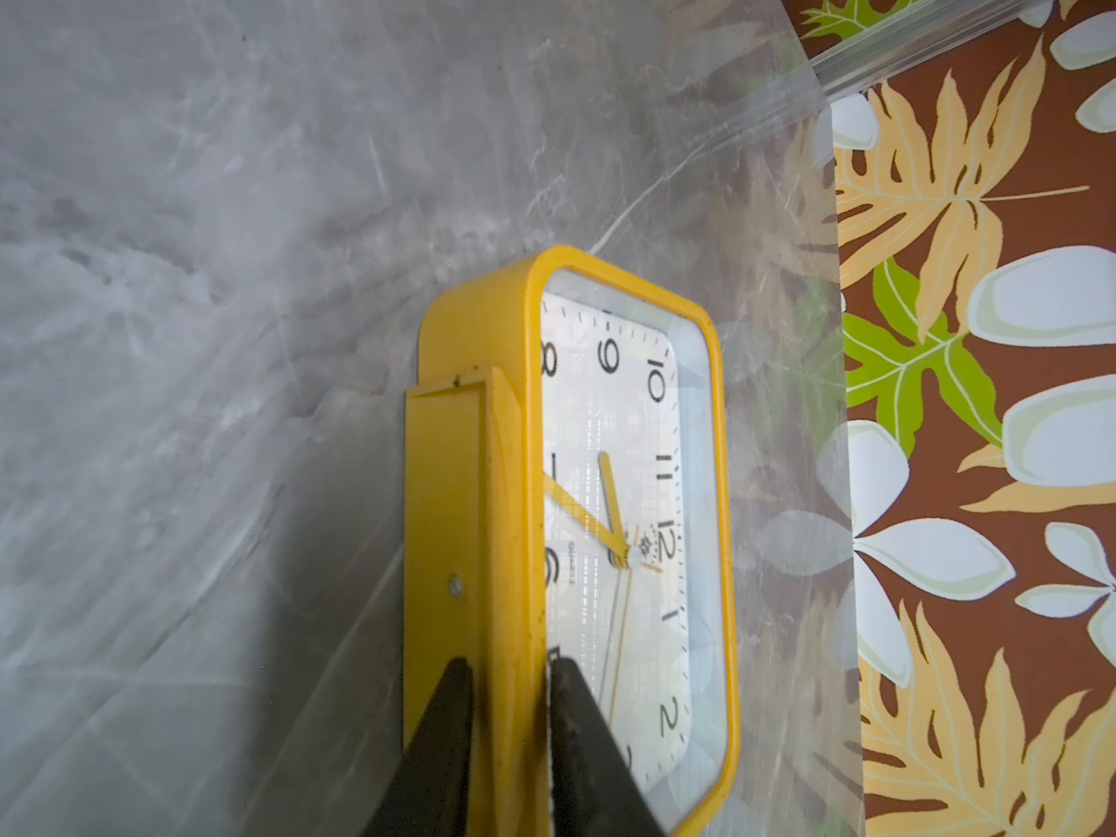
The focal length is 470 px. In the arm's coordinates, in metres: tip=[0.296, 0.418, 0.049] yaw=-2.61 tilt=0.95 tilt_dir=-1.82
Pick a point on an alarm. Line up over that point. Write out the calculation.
Alarm: at (563, 411)
Spot straight below the gripper: (427, 649)
Gap right in the image ≈ 0.022 m
Gap up in the image ≈ 0.055 m
Image right, in the arm's axes = (cos(yaw), sin(yaw)) = (cos(-2.61), sin(-2.61)) = (-0.862, -0.507)
Image up, in the arm's axes = (-sin(yaw), cos(yaw)) = (0.507, -0.862)
Move = gap right × image right + gap up × image up = 0.022 × (-0.862, -0.507) + 0.055 × (0.507, -0.862) = (0.009, -0.059) m
Goal = tip + move = (0.296, 0.418) + (0.009, -0.059) = (0.305, 0.359) m
Distance to move = √(0.009² + (-0.059)²) = 0.060 m
Already lined up (within 0.02 m)? 0.060 ≥ 0.02, so no
